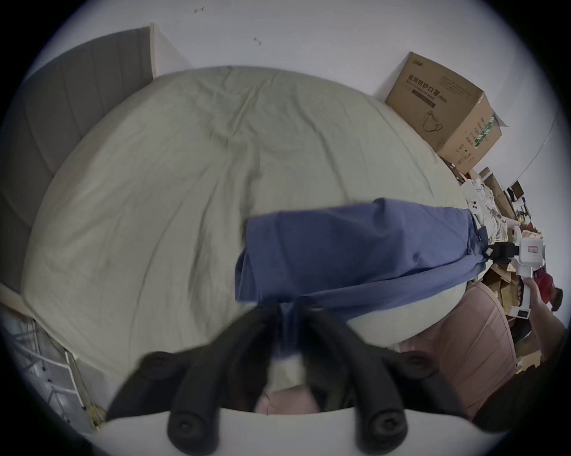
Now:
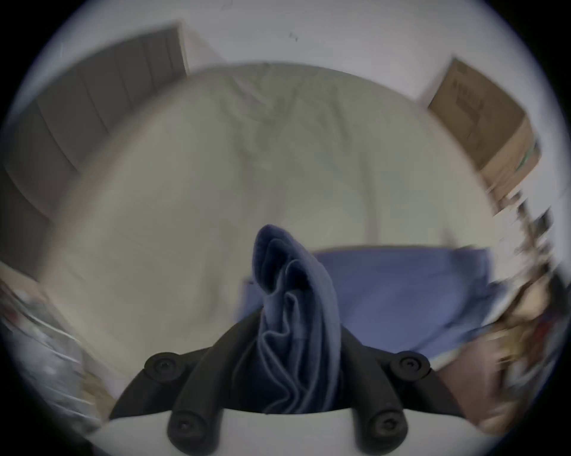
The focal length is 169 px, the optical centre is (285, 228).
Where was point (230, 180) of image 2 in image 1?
[205, 160]
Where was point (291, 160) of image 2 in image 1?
[259, 142]
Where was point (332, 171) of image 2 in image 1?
[297, 149]
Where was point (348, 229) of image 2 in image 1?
[317, 193]
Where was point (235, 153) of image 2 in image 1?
[208, 138]
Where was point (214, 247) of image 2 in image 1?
[194, 215]
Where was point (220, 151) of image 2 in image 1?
[193, 138]
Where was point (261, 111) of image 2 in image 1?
[229, 105]
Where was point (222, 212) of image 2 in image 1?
[200, 185]
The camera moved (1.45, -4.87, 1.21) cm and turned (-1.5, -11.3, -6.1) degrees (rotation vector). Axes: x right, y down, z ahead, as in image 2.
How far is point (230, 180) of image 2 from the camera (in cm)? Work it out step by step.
In image 1: (205, 160)
Lens distortion: too large to triangulate
Estimated depth ≈ 21.3 cm
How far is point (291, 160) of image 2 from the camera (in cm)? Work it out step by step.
In image 1: (259, 142)
Lens distortion: too large to triangulate
Estimated depth ≈ 23.9 cm
